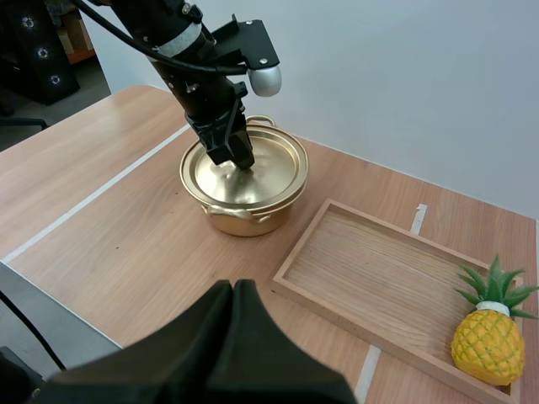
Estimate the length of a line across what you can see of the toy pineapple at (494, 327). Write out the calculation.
Real size ≈ 12.9 cm
Edge pixels: (490, 383), (499, 260)
Size in pixels = √((499 − 490)² + (383 − 260)²) = 123 px
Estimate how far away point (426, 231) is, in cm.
47.2
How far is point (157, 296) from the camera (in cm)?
38.7
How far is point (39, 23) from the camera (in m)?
1.690
